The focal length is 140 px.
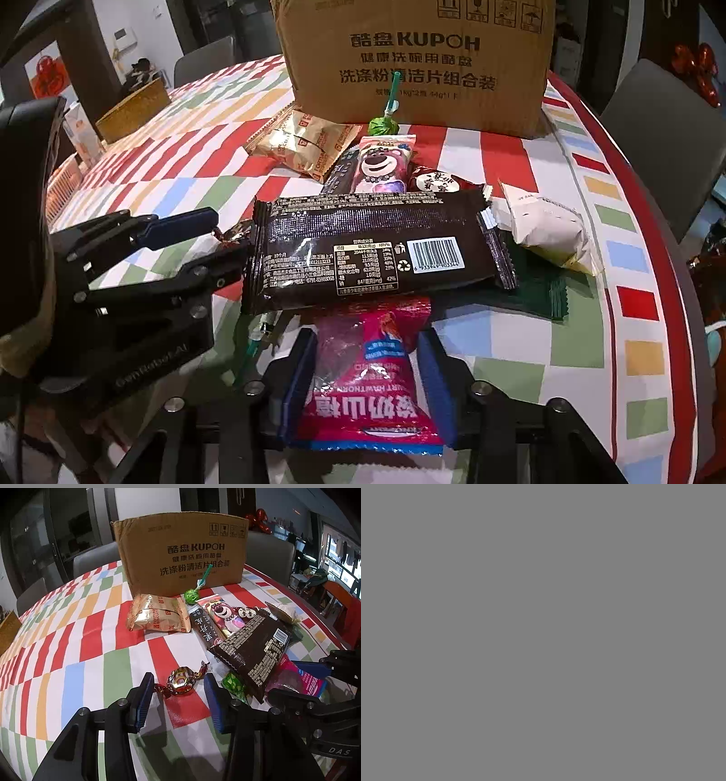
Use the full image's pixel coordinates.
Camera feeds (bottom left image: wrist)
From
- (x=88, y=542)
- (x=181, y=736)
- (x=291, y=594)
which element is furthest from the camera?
(x=88, y=542)

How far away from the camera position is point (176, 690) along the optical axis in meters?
0.125

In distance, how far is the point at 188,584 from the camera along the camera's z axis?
0.766 feet

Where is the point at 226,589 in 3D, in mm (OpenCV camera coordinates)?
(95, -103, 254)

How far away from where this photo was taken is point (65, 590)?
1.314 ft

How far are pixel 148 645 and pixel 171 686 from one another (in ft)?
0.217

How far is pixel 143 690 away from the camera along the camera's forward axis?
91 mm

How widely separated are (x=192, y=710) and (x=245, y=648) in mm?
73

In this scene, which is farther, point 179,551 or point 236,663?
point 179,551

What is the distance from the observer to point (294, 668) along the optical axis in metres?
0.097

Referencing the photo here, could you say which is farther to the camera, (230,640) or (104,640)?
(104,640)

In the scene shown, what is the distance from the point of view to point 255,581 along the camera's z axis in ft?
0.930

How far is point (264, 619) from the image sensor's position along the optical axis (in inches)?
5.66

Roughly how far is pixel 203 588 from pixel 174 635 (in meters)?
0.131

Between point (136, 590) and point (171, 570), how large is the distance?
0.065 metres

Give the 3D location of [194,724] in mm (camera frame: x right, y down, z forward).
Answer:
(14, 74, 106)

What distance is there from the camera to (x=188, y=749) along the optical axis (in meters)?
0.091
